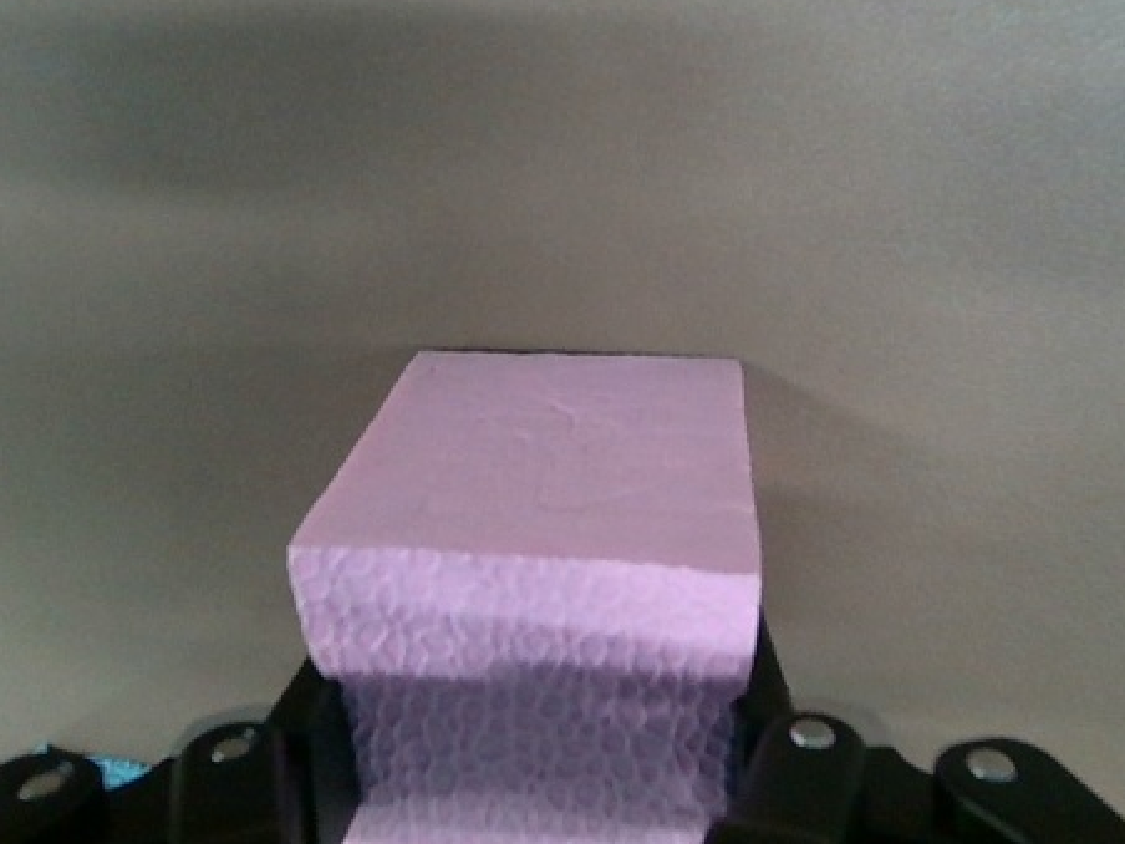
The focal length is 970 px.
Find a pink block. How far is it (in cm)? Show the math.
Pixel: (526, 561)
Edge pixels: (299, 618), (757, 618)
Size in pixels = 757 − 299 = 458 px
Physical size ≈ 5.7 cm
Depth = focal length × physical size / size in pixels = 970 × 5.7 / 458 = 12.1 cm
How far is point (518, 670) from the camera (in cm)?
12.0
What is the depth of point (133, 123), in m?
0.18
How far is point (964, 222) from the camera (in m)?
0.16
